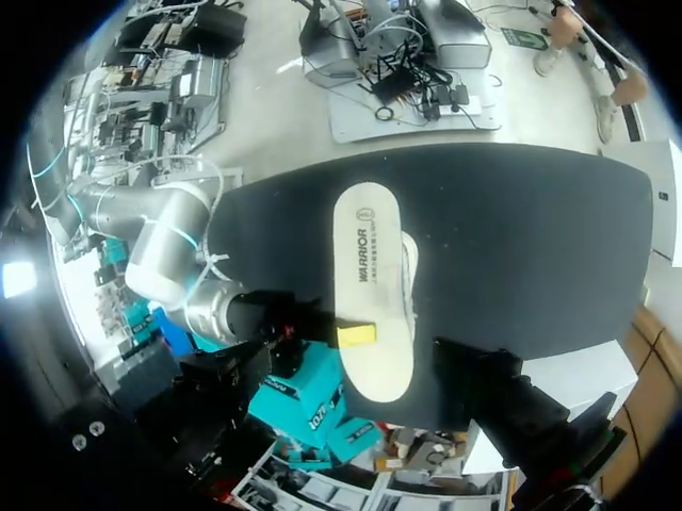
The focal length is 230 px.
(1) How far into the scene is the insole at (373, 289), counting from the camera, in centimeters?
Solution: ~22.0 centimeters
(2) If I'm looking through this camera, how far away is the spot at pixel (518, 223), in centimeters?
Solution: ~26.4 centimeters
(3) For this image, determine the depth of the spot at pixel (256, 135). Use centimeters.
Solution: ~117.4 centimeters
(4) Find the distance between the spot at pixel (302, 179) and the camera. Use centimeters.
Solution: ~39.1 centimeters
